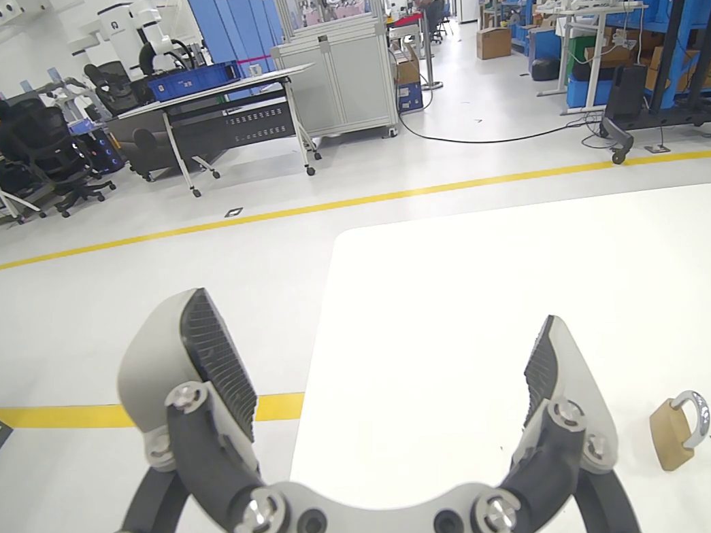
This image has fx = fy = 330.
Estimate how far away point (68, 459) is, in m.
1.14
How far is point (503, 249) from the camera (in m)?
0.44
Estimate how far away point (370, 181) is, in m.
2.36
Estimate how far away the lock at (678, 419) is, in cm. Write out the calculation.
True size ≈ 4.3 cm
Edges: (672, 398), (691, 457)
Size in the image = sqrt((691 - 672)^2 + (457 - 398)^2) = 62 px
Distance = focal length * true size / size in the image = 330 * 4.3 / 62 = 22.9 cm
